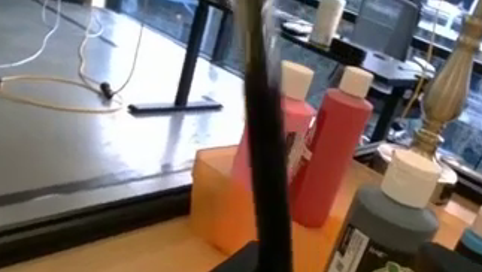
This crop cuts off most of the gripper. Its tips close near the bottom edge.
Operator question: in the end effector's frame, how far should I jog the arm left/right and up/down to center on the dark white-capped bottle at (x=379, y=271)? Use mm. 34 mm to the right, then 81 mm down
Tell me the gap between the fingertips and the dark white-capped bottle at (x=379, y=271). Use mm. Roughly 159 mm
